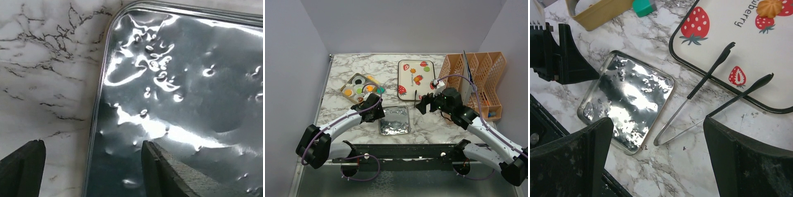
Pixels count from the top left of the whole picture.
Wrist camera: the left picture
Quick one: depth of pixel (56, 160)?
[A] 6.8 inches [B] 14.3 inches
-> A
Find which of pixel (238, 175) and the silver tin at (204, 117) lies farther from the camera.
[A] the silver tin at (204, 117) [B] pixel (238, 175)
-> B
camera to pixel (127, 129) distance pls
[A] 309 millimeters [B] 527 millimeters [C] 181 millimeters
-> C
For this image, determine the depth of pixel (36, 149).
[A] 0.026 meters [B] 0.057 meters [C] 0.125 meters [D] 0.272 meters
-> C
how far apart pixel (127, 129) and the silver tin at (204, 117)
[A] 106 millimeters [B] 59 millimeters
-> B
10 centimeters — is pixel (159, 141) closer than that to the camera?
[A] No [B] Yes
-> A
